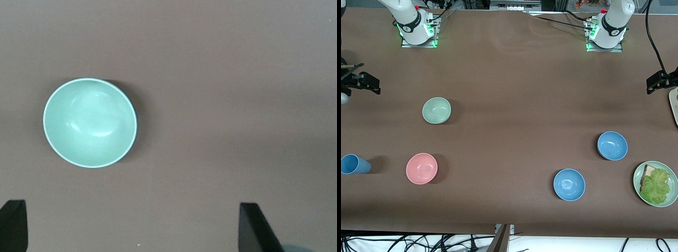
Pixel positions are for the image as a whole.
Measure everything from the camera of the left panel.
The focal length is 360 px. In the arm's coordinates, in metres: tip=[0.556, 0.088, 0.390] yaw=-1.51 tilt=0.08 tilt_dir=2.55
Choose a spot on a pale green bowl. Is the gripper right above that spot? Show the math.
Pale green bowl: pixel (89, 123)
Going straight down, the gripper lands at: (163, 71)
Offset right in the picture: about -0.116 m
Offset up in the picture: about -0.080 m
Picture right, in the arm's axes = (cos(yaw), sin(yaw)) = (cos(-1.51), sin(-1.51)) = (0.061, -0.998)
Picture up, in the arm's axes = (-sin(yaw), cos(yaw)) = (0.998, 0.061)
Move = offset right * picture right + offset up * picture up = -0.116 * (0.061, -0.998) + (-0.080) * (0.998, 0.061) = (-0.087, 0.111) m
New position = tip + move = (0.556, 0.088) + (-0.087, 0.111) = (0.469, 0.199) m
Length of the move = sqrt((-0.087)^2 + 0.111^2) = 0.141 m
Lined up (within 0.02 m)? 0.141 >= 0.02, so no
